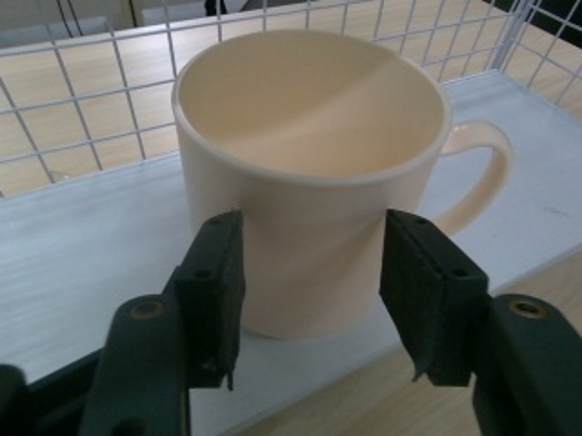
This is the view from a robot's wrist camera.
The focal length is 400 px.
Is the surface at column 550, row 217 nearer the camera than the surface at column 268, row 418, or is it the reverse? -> The surface at column 268, row 418 is closest.
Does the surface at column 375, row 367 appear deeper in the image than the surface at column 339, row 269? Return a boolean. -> True
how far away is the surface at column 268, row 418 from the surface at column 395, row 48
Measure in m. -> 0.339 metres or so.
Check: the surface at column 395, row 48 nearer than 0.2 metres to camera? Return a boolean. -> False
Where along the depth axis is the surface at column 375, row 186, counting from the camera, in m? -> 0.090 metres from the camera.
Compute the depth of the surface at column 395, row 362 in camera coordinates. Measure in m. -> Around 0.175 metres.
